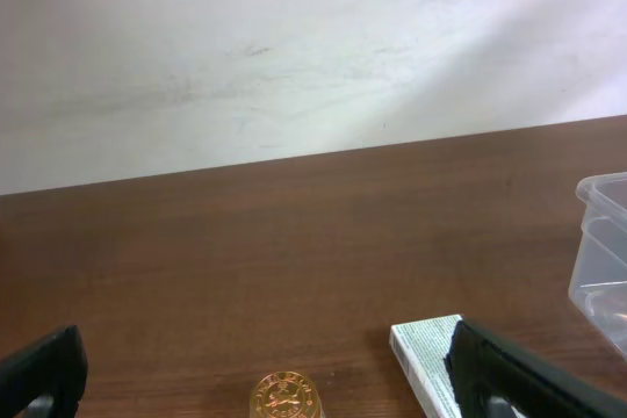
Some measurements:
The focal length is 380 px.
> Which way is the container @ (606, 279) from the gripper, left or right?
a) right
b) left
a)
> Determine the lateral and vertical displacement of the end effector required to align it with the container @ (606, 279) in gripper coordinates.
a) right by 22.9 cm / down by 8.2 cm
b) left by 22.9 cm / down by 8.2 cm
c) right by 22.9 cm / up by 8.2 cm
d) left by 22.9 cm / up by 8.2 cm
a)
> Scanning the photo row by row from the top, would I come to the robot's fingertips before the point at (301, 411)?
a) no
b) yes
b)
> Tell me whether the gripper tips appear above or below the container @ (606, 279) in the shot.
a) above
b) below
b)
